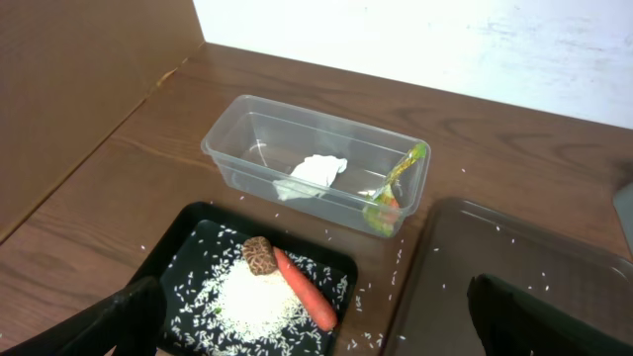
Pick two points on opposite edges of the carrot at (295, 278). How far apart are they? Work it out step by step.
Physical size ≈ 13.1 cm
Edges: (274, 249), (332, 327)
Size in the image = √((332 − 274)² + (327 − 249)²) = 97 px
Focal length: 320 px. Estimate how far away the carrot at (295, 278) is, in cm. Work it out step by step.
Depth = focal length × physical size / size in the image = 320 × 13.1 / 97 = 43.2 cm
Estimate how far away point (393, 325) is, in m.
0.409
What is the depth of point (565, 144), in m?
0.588
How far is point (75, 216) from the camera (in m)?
0.512
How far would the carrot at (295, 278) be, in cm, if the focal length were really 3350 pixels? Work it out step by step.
Depth = focal length × physical size / size in the image = 3350 × 13.1 / 97 = 452.4 cm
